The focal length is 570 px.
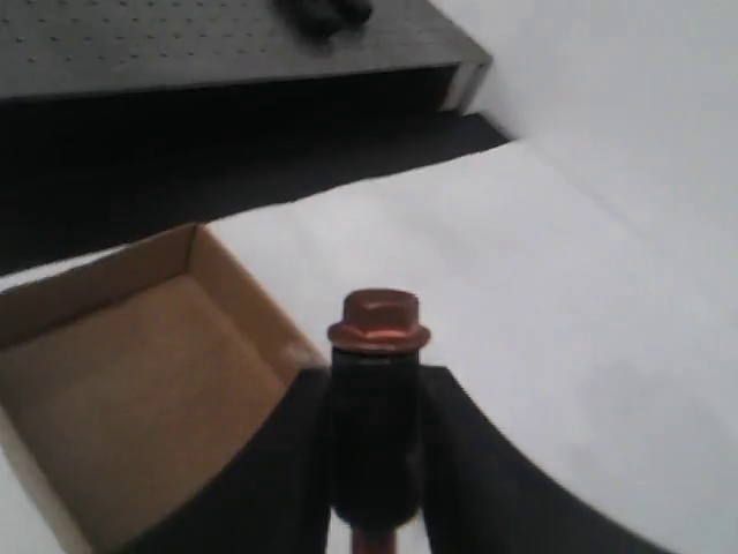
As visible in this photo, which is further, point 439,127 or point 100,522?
point 439,127

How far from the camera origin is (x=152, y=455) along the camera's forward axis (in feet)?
1.051

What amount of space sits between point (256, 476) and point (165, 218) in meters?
0.395

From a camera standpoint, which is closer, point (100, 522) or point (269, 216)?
point (100, 522)

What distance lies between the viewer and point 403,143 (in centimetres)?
63.5

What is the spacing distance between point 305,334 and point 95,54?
0.280 metres

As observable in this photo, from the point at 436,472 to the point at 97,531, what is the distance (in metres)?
0.262

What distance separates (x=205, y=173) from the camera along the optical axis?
0.490 meters

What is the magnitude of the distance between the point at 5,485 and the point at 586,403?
0.398 m

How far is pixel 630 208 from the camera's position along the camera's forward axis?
582mm

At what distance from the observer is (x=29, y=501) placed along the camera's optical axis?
0.284 metres

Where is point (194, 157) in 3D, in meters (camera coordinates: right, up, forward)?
(-0.153, 0.083, 0.497)

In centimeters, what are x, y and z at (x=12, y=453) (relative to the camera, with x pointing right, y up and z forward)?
(-18.4, -10.3, 29.6)

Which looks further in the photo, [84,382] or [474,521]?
[84,382]

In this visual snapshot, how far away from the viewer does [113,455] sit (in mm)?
313

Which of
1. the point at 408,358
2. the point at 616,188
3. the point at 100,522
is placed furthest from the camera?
the point at 616,188

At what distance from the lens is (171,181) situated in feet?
1.537

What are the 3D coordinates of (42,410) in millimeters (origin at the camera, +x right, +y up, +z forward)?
(-180, -87, 315)

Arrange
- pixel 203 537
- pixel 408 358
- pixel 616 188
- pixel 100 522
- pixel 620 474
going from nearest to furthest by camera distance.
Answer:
pixel 203 537 → pixel 408 358 → pixel 100 522 → pixel 620 474 → pixel 616 188

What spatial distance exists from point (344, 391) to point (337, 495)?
0.065 feet

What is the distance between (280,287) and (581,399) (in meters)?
0.258

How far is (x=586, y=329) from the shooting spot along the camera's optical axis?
0.523m

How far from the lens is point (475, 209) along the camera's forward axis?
0.588 m
